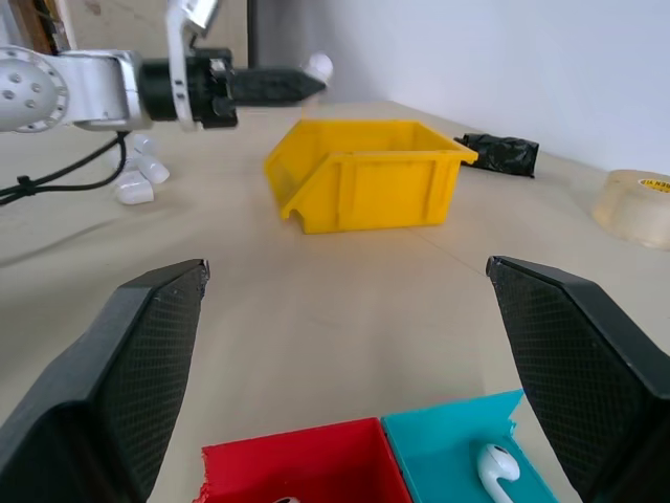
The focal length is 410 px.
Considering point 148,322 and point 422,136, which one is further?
point 422,136

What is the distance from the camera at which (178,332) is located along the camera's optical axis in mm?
82

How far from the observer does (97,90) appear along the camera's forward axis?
0.296 m

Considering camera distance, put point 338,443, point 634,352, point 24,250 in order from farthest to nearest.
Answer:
point 24,250 → point 338,443 → point 634,352

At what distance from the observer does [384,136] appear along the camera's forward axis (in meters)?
0.488

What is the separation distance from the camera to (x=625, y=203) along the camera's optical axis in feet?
1.482

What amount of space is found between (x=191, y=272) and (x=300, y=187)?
272 mm

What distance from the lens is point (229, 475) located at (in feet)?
0.542

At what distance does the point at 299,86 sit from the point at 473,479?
0.273 metres

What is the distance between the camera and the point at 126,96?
306 millimetres

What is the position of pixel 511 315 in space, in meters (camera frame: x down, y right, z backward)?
(0.015, 0.041, -0.092)

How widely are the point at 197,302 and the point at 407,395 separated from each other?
0.180 m

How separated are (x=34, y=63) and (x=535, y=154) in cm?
57.6

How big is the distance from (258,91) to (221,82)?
0.029m

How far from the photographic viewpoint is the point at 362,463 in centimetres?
18.6

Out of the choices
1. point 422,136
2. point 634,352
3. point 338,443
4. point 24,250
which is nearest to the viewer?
point 634,352

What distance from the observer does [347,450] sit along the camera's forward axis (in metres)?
0.178

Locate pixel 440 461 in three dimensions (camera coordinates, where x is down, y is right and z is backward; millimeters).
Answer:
(100, 53, -194)

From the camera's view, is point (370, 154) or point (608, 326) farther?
point (370, 154)

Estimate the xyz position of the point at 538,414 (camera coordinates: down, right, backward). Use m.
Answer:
(0.032, 0.041, -0.080)

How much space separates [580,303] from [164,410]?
7.5 cm

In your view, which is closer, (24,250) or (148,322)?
(148,322)

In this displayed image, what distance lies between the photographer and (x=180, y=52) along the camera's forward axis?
0.985ft
